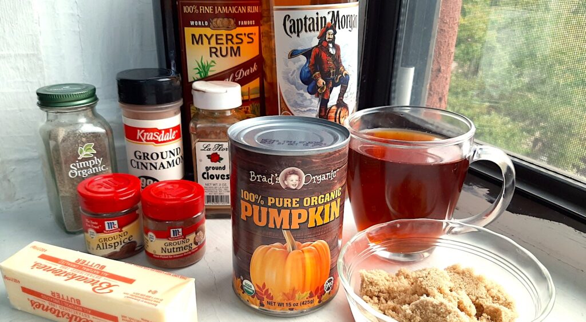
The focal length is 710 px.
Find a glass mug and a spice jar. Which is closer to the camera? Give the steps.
Glass mug: at (416, 165), depth ≈ 47.4 cm
Spice jar: at (72, 146), depth ≈ 52.8 cm
Comparison: 47.4 < 52.8
Closer to the camera: glass mug
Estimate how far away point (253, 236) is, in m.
0.44
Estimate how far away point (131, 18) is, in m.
0.59
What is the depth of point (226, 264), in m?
0.51
